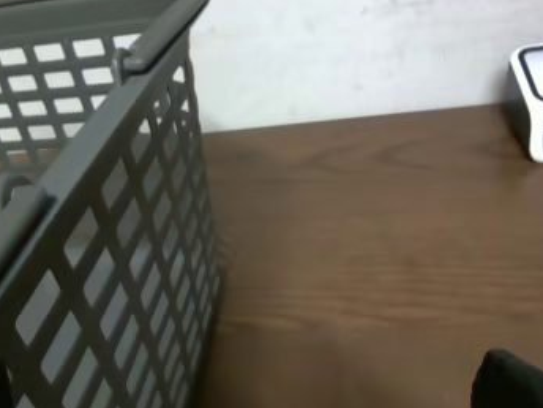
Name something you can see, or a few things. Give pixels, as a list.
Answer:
- grey mesh basket (49, 228)

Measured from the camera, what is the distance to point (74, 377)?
20.5 centimetres

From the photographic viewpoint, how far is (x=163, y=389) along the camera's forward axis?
0.307 m

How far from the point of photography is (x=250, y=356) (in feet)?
1.387

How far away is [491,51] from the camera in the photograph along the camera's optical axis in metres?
0.623

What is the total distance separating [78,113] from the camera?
0.423 m

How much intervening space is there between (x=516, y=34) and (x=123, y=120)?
0.560 m

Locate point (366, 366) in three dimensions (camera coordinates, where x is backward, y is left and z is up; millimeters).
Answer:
(-403, -73, -125)

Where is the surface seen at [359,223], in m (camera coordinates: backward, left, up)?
(-0.527, -0.088, -0.020)

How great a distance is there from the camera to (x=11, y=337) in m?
0.152

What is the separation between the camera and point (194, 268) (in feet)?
1.166

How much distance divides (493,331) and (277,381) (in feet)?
0.570

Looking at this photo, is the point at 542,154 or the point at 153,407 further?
the point at 542,154

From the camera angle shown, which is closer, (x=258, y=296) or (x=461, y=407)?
(x=461, y=407)

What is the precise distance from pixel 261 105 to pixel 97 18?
338mm

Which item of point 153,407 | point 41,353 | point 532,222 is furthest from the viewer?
point 532,222

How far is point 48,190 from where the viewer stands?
160 mm

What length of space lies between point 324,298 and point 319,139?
0.838ft
